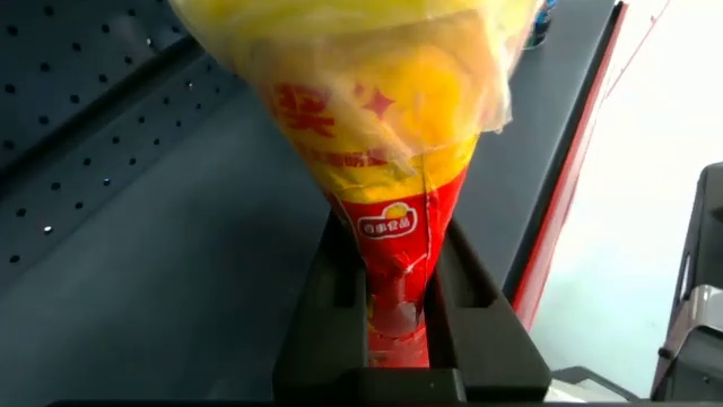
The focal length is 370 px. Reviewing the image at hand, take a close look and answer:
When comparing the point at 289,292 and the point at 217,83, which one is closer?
the point at 289,292

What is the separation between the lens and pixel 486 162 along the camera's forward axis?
0.982ft

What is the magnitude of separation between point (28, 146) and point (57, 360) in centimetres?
13.5

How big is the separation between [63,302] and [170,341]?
85mm

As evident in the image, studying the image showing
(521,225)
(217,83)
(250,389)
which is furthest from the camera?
(217,83)

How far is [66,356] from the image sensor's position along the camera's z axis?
22.9 cm

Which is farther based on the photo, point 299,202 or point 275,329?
point 299,202

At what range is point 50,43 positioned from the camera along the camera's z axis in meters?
0.229

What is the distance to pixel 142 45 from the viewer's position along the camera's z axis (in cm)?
27.3

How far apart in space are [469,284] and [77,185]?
0.951 feet

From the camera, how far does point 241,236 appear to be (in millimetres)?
271

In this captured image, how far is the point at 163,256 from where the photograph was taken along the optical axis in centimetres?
26.4

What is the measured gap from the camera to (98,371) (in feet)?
0.731

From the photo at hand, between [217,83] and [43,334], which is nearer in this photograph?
[43,334]

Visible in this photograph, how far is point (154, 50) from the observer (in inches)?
11.03

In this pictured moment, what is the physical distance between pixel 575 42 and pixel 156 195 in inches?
17.23

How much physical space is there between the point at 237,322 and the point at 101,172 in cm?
15.5

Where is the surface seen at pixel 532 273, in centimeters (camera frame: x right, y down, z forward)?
(11.3, 4.1, 24.4)

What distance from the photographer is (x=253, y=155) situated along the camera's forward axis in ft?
1.050

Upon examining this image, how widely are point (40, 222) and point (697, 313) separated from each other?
23.29 inches

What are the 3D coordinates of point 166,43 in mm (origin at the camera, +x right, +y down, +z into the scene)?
(-151, -130, 287)

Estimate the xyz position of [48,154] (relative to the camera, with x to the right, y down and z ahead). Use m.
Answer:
(-0.207, -0.038, 0.244)

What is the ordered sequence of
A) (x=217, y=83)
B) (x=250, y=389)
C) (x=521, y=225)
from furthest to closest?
1. (x=217, y=83)
2. (x=521, y=225)
3. (x=250, y=389)
